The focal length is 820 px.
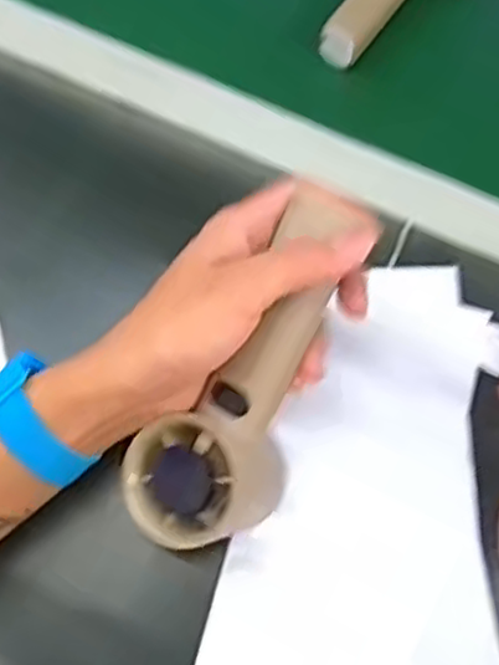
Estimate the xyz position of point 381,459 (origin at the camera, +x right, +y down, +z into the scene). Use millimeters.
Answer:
(68, 66, 433)

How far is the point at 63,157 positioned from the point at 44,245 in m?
0.053

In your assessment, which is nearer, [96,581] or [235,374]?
[235,374]

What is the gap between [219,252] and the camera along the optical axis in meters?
0.340

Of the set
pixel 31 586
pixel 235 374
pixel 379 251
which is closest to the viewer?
pixel 235 374

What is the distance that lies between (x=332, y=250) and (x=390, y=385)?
0.438 feet

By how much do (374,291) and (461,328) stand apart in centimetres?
5.0

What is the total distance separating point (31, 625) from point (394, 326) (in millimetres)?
244

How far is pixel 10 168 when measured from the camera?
475mm

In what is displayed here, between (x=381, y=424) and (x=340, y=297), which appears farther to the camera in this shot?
(x=381, y=424)

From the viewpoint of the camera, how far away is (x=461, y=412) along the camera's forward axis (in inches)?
17.32

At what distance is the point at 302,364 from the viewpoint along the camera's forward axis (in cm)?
36.2

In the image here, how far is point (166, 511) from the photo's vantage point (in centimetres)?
36.4

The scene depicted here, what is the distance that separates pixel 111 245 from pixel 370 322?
0.161 m

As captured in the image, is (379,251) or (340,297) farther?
(379,251)

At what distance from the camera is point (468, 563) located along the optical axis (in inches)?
16.33

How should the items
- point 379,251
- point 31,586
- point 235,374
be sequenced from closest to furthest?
point 235,374, point 31,586, point 379,251

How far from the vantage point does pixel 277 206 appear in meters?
0.353

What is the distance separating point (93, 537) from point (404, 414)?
0.572 ft

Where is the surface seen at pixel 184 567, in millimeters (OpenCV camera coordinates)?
(-33, 120, 418)

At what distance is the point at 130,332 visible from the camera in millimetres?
334

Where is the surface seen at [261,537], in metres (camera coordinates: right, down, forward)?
(0.006, 0.105, 0.420)

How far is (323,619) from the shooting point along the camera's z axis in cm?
41.4
